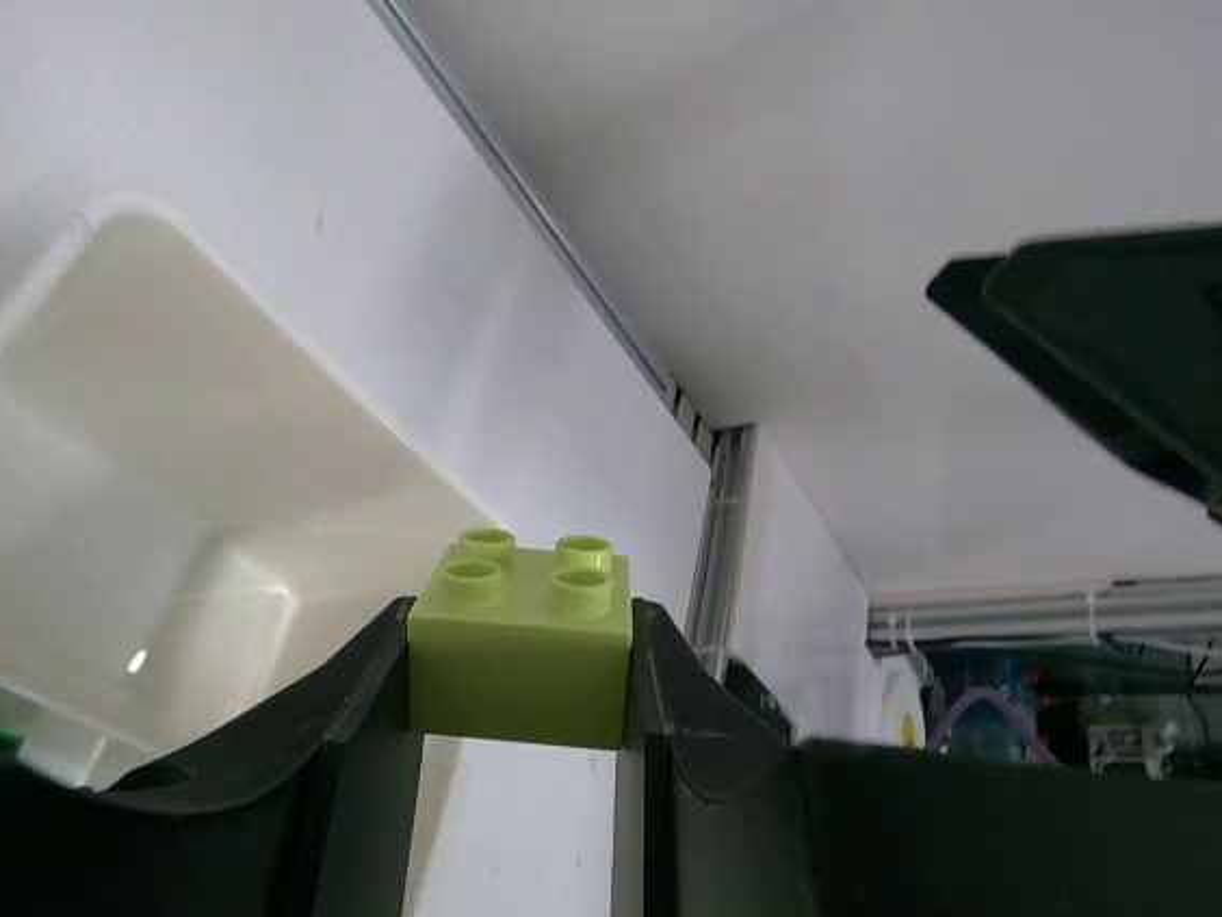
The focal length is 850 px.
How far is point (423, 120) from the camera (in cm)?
38.8
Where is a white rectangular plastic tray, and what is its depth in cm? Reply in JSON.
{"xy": [128, 510], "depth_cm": 25.1}
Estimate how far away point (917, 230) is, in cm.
47.1
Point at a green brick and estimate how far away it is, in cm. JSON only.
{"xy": [518, 629], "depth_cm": 11.8}
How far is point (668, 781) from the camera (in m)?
0.076
